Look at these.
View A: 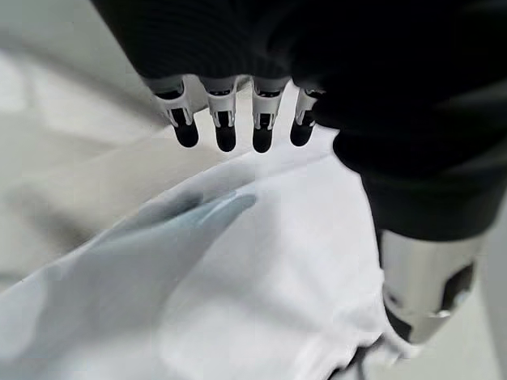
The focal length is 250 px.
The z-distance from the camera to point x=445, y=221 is 2.4 inches.
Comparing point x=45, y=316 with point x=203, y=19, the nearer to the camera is point x=203, y=19.
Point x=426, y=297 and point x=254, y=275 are 5.0 inches apart.
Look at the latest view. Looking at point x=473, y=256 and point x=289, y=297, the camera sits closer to point x=473, y=256.
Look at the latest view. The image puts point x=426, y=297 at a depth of 3.1 inches.
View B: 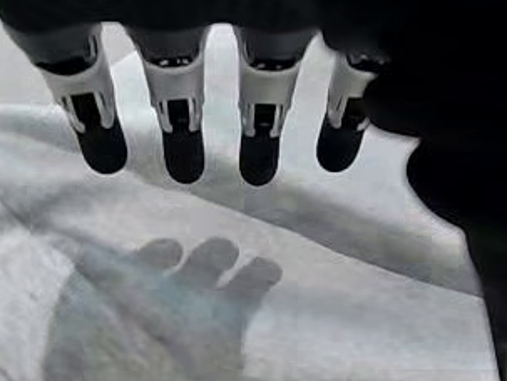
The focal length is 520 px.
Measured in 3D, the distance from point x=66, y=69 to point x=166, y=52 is 1.0 inches.
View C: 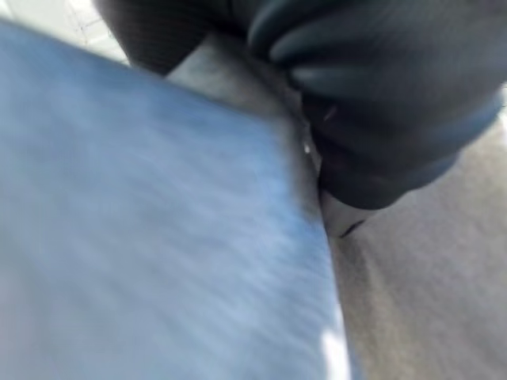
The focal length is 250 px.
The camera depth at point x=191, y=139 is 2.5 inches.
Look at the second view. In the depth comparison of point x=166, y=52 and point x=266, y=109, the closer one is point x=166, y=52.
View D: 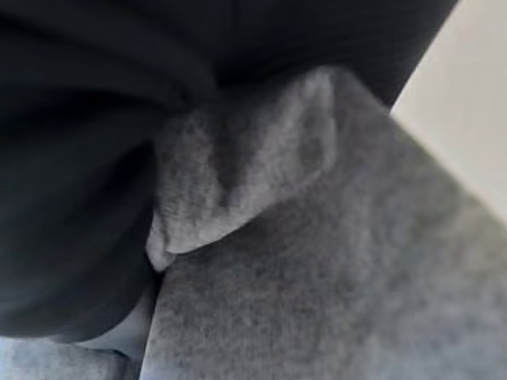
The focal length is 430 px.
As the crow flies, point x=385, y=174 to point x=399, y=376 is 1.6 inches.
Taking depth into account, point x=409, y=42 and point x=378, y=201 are 1.2 inches apart.
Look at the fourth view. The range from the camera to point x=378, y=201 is 3.6 inches.
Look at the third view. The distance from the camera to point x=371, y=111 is 2.2 inches.
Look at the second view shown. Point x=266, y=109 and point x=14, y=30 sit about 3.3 inches from each other.
